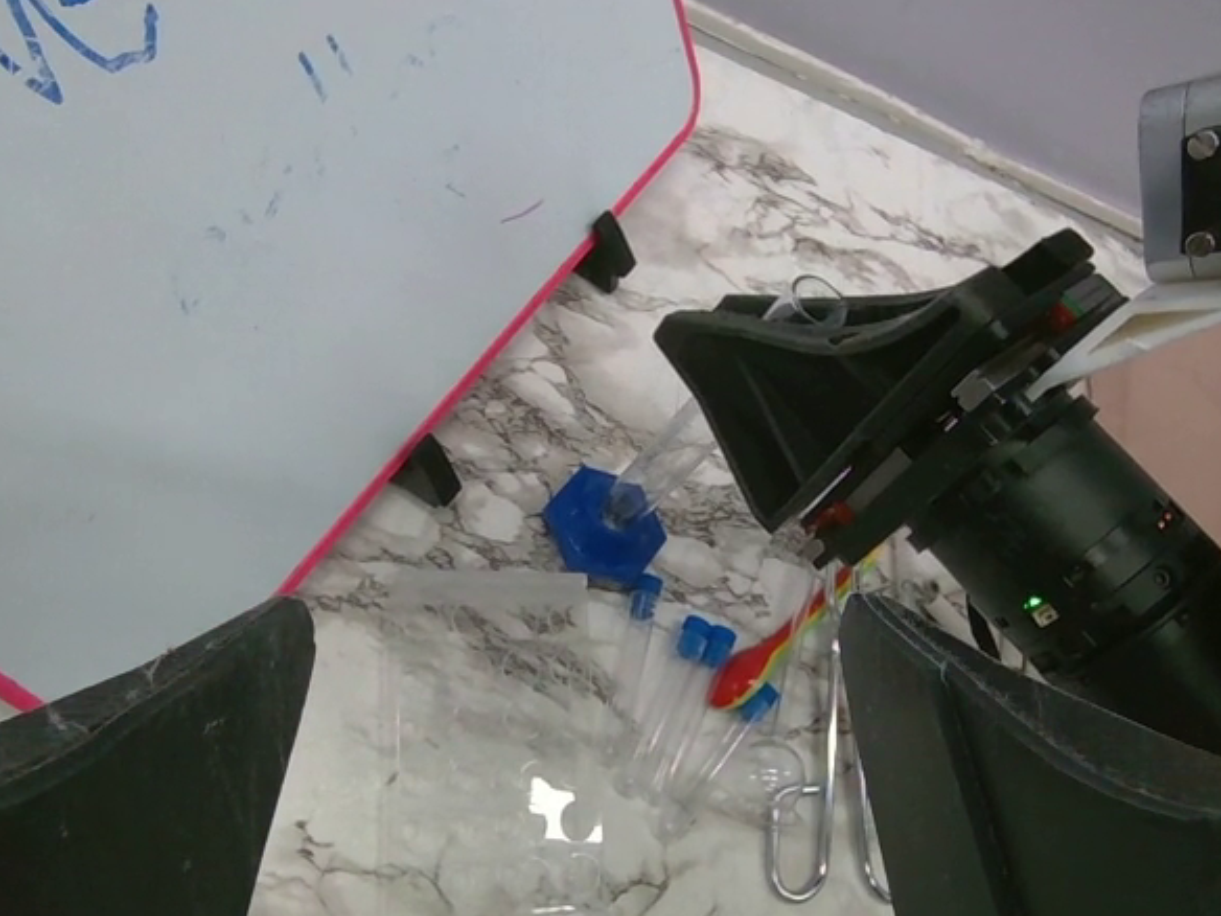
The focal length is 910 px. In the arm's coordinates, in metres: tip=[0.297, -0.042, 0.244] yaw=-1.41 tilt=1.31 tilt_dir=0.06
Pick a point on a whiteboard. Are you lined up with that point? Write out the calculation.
Whiteboard: at (151, 229)
Spot straight below the gripper: (382, 783)
Error right in the image ≈ -0.100 m
Error up in the image ≈ 0.141 m
Image right, in the arm's axes = (cos(yaw), sin(yaw)) = (cos(-1.41), sin(-1.41)) = (0.160, -0.987)
Image up, in the arm's axes = (-sin(yaw), cos(yaw)) = (0.987, 0.160)
Move = error right · image right + error up · image up = -0.100 · (0.160, -0.987) + 0.141 · (0.987, 0.160) = (0.123, 0.121) m
Target = tip + move = (0.297, -0.042) + (0.123, 0.121) = (0.420, 0.079) m
Distance to move = √(0.123² + 0.121²) = 0.173 m
Lined up (within 0.02 m)? 0.173 ≥ 0.02, so no
